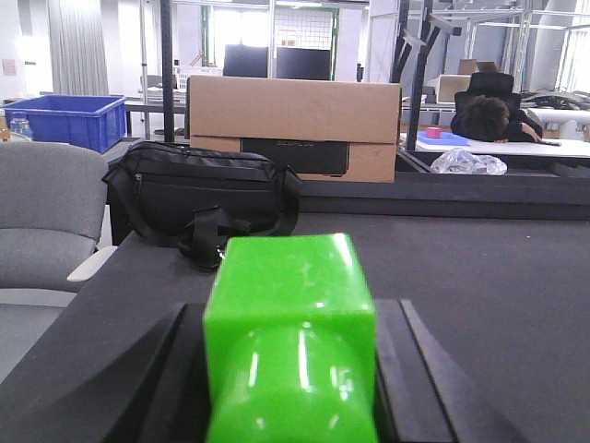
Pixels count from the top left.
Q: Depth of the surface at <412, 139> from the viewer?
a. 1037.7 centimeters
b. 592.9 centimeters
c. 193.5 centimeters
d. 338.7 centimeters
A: c
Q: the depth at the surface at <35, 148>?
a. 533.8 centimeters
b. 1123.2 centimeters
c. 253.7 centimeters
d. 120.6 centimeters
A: d
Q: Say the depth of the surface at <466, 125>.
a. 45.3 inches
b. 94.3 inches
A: b
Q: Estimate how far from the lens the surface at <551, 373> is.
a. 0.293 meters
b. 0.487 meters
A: b
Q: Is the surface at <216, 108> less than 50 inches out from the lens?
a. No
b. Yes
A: b
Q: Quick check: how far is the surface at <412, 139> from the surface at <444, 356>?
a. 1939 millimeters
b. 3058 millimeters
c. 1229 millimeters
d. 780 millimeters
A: a
